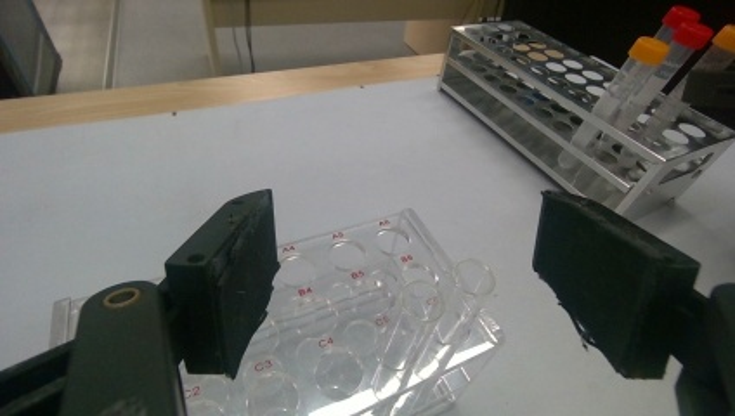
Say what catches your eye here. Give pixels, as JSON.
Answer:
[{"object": "clear acrylic well rack", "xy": [364, 321]}]

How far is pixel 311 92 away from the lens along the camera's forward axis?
44.8 cm

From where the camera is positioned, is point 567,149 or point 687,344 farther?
point 567,149

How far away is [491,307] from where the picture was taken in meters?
0.243

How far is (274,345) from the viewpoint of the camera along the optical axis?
0.460ft

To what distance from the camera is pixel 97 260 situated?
9.31 inches

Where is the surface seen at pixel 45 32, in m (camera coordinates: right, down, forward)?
(-1.288, -0.706, 1.499)

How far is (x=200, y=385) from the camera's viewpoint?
127mm

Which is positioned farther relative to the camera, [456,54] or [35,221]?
[456,54]

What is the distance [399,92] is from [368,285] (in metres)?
0.317

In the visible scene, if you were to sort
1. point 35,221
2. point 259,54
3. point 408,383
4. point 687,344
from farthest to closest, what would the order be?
point 259,54 → point 35,221 → point 408,383 → point 687,344

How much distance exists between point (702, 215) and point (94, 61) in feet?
7.524

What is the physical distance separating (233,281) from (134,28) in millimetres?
2628

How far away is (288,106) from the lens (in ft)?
1.274

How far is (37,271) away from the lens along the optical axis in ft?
0.744

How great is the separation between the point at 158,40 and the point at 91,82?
52.6 cm

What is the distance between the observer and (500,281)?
0.258 meters

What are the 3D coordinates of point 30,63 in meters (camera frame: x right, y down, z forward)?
(-1.143, -0.492, 1.269)
